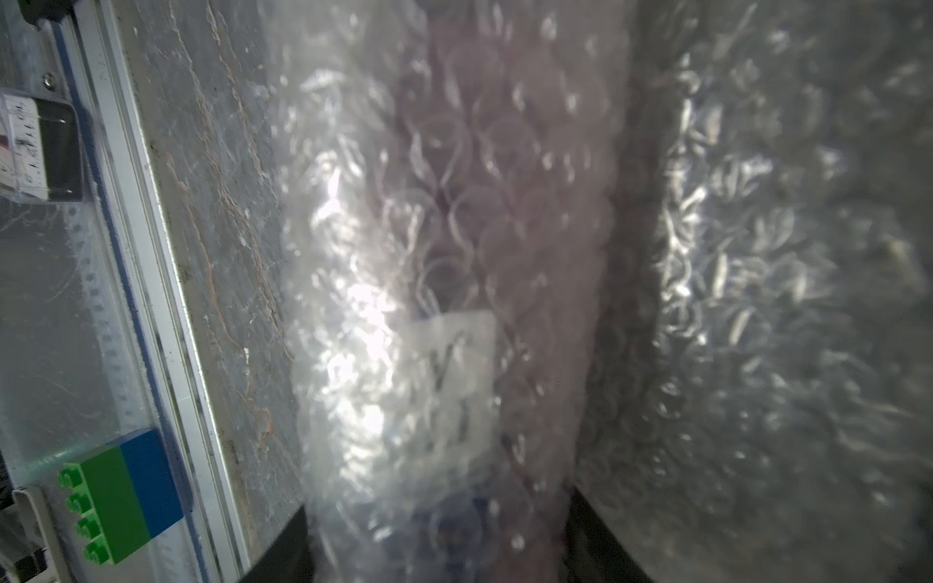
[request] How much should the claw move across and up or down to aim at the bubble wrap near (x=756, y=444), in meters? Positive means right and up.
[reply] [0.079, 0.016]
